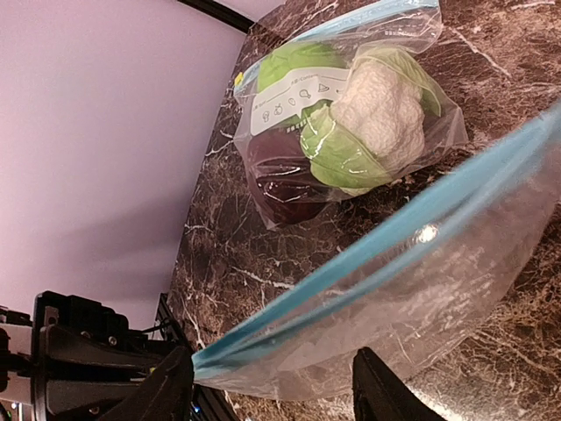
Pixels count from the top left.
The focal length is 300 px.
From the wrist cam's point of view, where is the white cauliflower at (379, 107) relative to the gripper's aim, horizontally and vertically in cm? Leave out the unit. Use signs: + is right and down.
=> (6, -7)
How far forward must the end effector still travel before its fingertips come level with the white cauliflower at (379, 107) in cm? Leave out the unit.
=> 12
